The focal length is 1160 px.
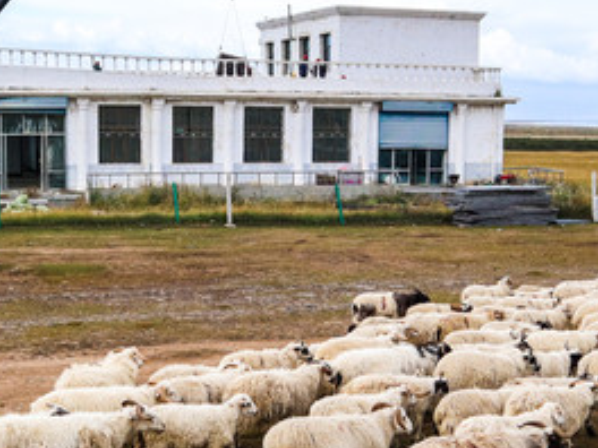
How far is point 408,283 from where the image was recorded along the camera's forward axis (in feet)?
81.4

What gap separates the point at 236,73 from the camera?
43.8 metres

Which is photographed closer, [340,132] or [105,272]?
[105,272]

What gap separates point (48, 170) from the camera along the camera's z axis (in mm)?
41491

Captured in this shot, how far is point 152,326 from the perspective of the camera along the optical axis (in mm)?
20604

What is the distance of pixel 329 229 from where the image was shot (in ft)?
112

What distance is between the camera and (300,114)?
43394mm

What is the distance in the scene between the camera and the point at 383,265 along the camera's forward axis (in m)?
27.4

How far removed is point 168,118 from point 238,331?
23.3 m

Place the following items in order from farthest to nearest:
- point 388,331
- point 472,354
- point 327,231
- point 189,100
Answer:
1. point 189,100
2. point 327,231
3. point 388,331
4. point 472,354

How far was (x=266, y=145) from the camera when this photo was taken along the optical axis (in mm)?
43560

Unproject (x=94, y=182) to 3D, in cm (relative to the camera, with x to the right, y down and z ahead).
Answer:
(-700, -143, 4163)

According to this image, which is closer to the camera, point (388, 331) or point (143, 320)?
point (388, 331)

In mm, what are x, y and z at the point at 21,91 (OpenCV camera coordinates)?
(-9141, -4396, 40585)

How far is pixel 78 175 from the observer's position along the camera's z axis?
136 ft

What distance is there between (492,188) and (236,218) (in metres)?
8.10

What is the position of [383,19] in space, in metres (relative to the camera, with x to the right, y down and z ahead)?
(3.33, -8.00, 45.69)

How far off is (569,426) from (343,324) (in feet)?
28.5

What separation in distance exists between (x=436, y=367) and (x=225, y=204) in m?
24.4

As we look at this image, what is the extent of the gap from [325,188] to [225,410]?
28474 mm

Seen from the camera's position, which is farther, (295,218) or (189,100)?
(189,100)

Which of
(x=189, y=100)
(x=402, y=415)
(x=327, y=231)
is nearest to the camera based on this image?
(x=402, y=415)

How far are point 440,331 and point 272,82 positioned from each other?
27.8 m
